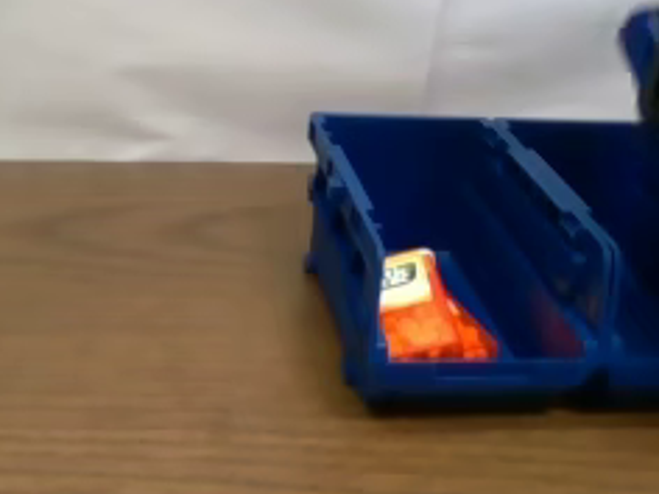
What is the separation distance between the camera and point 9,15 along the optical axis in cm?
52.8

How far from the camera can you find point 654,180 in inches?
19.76

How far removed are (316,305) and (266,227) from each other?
0.282 ft

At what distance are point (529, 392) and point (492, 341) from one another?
0.088 feet

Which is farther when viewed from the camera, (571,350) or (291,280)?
(291,280)

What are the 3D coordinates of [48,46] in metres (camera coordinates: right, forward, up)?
(-0.171, 0.540, 0.122)

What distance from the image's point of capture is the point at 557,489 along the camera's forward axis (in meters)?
0.367

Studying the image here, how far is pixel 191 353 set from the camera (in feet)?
1.357

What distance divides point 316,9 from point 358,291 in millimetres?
242

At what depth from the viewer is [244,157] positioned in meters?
0.597

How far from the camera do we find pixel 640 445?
40.2 cm

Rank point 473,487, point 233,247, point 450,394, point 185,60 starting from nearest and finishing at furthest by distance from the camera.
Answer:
point 473,487 < point 450,394 < point 233,247 < point 185,60

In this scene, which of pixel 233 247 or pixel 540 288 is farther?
pixel 233 247

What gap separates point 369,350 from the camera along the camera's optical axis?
14.47 inches

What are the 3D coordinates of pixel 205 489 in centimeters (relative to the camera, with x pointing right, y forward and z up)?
(-4.8, 33.7, -9.3)

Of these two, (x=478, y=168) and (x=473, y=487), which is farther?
(x=478, y=168)

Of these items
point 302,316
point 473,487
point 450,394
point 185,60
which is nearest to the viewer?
point 473,487

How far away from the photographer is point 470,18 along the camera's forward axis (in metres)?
0.585

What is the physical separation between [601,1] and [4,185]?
0.387 meters

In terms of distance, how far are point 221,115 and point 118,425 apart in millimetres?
271

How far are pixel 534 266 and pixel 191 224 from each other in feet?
0.666

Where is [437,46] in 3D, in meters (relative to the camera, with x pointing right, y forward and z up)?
(0.064, 0.589, 0.124)

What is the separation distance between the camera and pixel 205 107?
1.892 feet
